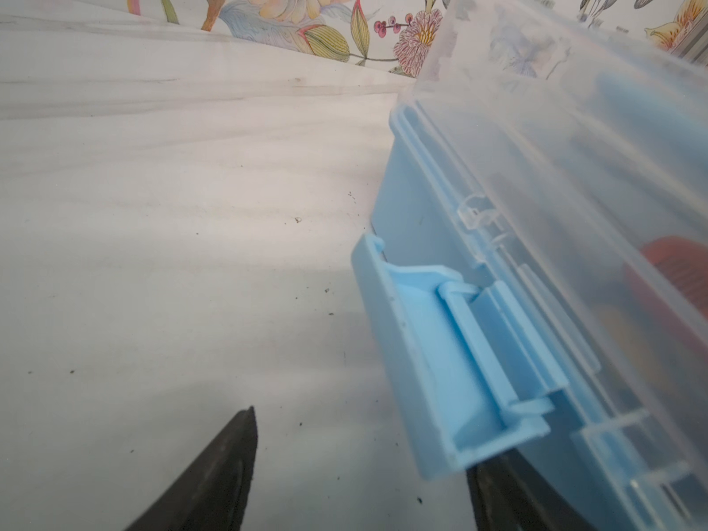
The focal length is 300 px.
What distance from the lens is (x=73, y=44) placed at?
250 millimetres

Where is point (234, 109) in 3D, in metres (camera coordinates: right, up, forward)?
(-0.101, 0.123, 0.251)

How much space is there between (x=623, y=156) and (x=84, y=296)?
0.20 metres

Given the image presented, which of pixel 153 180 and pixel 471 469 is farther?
pixel 153 180

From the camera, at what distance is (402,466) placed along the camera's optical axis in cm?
12.4

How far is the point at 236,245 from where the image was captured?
0.550 ft

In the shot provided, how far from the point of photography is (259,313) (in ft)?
0.48

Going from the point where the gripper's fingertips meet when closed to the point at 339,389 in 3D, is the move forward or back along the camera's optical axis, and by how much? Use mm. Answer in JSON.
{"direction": "forward", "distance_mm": 41}

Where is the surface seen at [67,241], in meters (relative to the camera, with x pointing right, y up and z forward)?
(-0.138, 0.011, 0.146)

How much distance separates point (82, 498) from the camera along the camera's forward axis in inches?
3.81

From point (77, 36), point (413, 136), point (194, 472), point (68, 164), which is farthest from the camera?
point (77, 36)

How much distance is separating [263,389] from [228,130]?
18.9cm

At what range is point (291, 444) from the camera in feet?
0.39

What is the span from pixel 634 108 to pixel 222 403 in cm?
16.4

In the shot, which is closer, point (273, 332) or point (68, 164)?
point (273, 332)

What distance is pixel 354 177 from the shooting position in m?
0.23

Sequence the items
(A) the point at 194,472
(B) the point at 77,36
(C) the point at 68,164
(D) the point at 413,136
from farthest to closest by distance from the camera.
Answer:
(B) the point at 77,36 > (C) the point at 68,164 > (D) the point at 413,136 > (A) the point at 194,472

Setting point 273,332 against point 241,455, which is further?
point 273,332

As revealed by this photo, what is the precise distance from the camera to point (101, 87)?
0.22 metres

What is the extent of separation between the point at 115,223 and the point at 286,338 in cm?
10.7

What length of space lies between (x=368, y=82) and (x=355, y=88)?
0.103 ft

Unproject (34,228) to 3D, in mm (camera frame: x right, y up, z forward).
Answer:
(-153, 16, 145)

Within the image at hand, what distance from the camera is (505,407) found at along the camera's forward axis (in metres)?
0.07

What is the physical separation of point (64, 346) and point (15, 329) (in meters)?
0.02

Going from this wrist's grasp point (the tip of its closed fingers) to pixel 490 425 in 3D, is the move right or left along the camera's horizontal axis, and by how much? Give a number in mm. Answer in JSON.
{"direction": "right", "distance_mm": 32}

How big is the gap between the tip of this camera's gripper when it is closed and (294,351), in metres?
0.06

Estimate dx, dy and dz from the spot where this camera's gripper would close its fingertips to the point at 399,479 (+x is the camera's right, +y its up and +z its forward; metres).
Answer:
(0.017, -0.031, 0.025)
